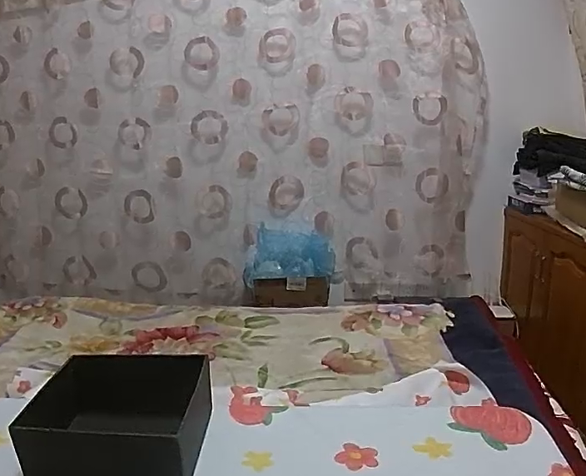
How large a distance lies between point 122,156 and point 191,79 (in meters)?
0.449

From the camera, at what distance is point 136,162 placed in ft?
7.058

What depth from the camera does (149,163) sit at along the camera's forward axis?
215.8cm

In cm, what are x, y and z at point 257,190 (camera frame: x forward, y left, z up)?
(221.7, 14.7, 20.7)

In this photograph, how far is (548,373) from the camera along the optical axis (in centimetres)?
177.6

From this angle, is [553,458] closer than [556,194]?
Yes

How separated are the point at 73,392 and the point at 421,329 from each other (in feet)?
3.677

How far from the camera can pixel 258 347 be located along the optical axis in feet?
4.173

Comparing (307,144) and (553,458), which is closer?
(553,458)

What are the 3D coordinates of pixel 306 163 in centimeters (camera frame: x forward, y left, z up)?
(220.4, -6.6, 32.1)

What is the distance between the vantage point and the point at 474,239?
226.5 centimetres

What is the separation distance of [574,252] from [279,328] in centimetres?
112.1

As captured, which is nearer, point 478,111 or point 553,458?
point 553,458

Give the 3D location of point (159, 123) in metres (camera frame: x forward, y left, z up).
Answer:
(2.132, 0.548, 0.507)

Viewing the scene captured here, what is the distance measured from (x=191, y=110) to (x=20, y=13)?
0.949m

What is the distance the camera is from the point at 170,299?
7.437ft

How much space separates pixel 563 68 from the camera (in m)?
2.101

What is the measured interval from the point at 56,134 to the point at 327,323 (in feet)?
4.951

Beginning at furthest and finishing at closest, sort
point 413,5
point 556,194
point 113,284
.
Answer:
point 113,284
point 413,5
point 556,194

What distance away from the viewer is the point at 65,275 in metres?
2.226

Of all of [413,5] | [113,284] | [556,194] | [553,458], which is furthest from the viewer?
[113,284]

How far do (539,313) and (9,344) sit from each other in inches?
74.97

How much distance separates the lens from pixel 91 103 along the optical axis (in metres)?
2.093
